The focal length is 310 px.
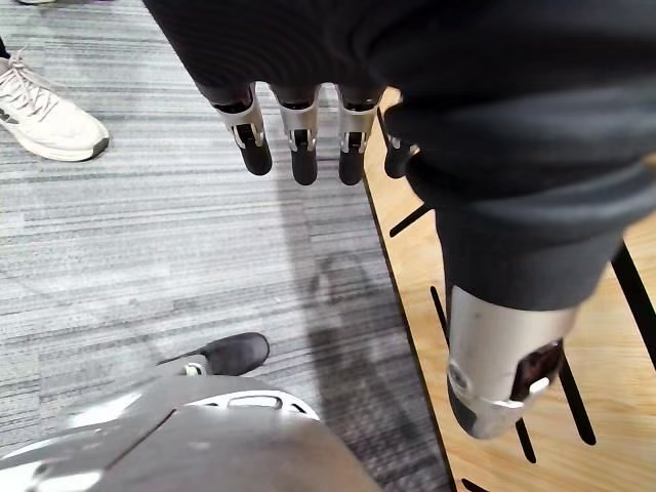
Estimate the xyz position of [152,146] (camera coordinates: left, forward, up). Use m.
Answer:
(0.380, 0.641, 0.226)

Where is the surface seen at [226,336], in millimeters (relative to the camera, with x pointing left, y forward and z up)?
(202, 568, -149)

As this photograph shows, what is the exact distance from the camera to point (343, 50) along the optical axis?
0.219 ft

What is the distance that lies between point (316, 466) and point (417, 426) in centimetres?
57.9

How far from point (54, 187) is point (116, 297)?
0.796ft

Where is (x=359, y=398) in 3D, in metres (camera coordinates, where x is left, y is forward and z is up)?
(-0.044, 0.598, -0.275)

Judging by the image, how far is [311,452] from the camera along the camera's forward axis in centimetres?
13.5

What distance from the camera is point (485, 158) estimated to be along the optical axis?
51 mm

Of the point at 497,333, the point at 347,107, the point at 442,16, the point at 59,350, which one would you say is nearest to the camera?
the point at 442,16

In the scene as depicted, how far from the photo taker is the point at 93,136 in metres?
0.590

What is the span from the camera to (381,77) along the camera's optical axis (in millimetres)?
63

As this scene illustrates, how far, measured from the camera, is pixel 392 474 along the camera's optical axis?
57.8 cm

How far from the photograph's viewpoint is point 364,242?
0.693 metres

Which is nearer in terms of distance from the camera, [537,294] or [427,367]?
[537,294]

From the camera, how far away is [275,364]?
22.60 inches

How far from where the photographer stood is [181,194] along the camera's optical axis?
625mm

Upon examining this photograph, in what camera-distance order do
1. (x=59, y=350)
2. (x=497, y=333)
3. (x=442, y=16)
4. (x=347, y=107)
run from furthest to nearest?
(x=59, y=350) → (x=347, y=107) → (x=497, y=333) → (x=442, y=16)

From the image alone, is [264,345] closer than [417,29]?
No

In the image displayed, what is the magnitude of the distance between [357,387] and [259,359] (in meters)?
0.200

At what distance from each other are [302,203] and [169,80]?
0.409m

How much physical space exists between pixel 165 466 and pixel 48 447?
60 millimetres

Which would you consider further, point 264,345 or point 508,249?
point 264,345

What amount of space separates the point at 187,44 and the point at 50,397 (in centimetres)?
66.1
